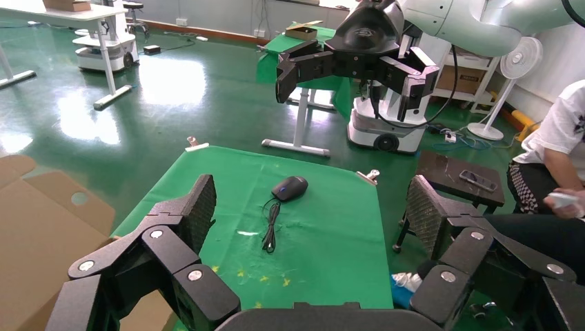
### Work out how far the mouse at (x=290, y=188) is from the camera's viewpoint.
About 77 cm

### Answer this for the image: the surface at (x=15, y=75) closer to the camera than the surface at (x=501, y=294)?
No

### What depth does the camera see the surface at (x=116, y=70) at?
About 318 cm

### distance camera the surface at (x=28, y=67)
About 307 cm

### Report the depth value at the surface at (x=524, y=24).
About 45 cm

